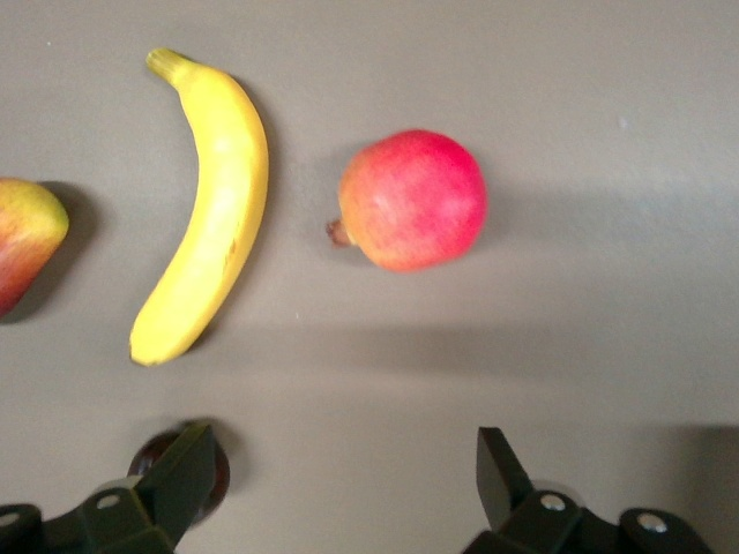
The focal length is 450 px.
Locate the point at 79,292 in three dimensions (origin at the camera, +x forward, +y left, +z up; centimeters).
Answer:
(29.7, 19.7, -0.7)

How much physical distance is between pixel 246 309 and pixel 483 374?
0.162 metres

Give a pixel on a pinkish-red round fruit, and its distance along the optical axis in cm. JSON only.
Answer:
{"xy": [409, 199], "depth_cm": 20.8}

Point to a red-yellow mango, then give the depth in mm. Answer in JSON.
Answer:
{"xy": [23, 236], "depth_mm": 252}

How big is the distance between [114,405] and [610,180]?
0.359 m

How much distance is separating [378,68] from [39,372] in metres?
0.305

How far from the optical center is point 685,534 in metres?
0.093

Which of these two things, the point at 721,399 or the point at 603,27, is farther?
the point at 721,399

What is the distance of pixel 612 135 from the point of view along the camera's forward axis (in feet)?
0.877

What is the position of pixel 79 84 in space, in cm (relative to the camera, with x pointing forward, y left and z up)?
(27.5, 18.3, 12.3)

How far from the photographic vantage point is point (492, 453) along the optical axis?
0.131 meters

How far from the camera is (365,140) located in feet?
0.899

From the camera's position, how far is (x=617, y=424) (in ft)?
0.974

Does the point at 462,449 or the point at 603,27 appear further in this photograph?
the point at 462,449

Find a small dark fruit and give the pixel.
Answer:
(219,476)

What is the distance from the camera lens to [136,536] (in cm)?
8.6

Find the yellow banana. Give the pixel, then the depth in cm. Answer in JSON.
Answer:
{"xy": [208, 208], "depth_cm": 24.7}

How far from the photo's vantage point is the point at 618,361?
0.951 feet

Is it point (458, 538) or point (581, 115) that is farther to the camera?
point (458, 538)

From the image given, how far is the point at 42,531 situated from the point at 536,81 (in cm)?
29.5

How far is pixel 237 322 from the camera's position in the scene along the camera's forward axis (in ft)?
0.973
